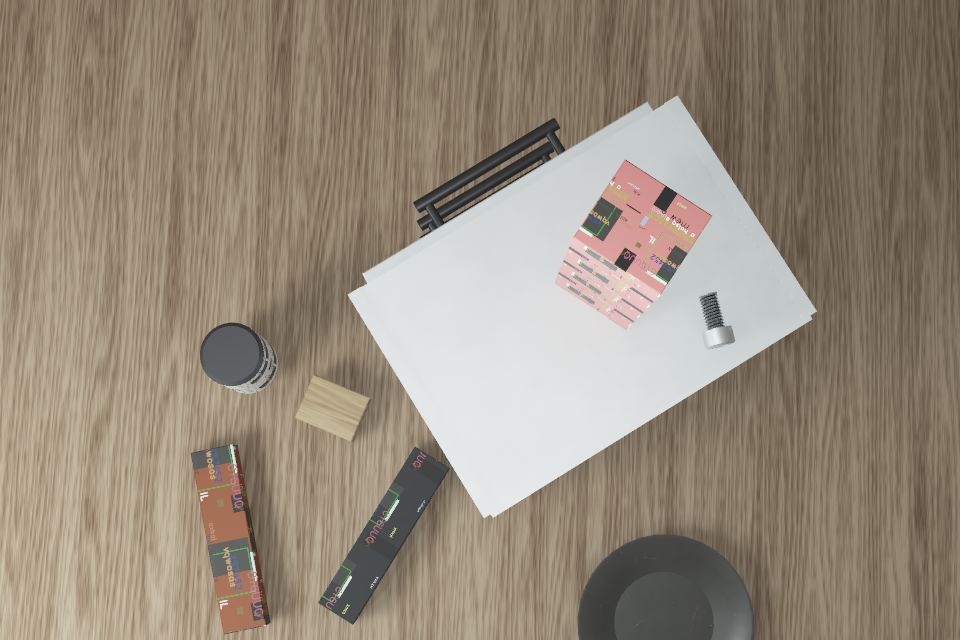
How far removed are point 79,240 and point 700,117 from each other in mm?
715

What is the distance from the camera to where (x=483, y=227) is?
1188 mm

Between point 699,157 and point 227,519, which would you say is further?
point 227,519

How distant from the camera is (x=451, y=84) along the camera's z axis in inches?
65.02

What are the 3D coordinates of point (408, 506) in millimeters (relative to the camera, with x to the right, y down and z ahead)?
(-77, 200, 1556)

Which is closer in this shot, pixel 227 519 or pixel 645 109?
pixel 645 109

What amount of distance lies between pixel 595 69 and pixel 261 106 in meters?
0.383

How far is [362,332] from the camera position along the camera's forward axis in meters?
1.617

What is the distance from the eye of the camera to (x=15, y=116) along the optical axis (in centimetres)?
164.3

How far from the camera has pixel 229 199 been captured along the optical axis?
1.634m

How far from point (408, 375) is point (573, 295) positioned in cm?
14.9

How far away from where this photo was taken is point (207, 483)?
5.123 feet

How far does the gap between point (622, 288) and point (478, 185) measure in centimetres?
33.0

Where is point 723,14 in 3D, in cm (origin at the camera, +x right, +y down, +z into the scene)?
(27.9, -35.1, 166.4)

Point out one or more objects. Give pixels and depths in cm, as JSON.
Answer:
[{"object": "box", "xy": [230, 539], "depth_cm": 155.5}]

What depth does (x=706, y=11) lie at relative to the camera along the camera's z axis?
1664 mm

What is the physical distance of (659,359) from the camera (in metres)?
1.177

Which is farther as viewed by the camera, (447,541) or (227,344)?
(447,541)
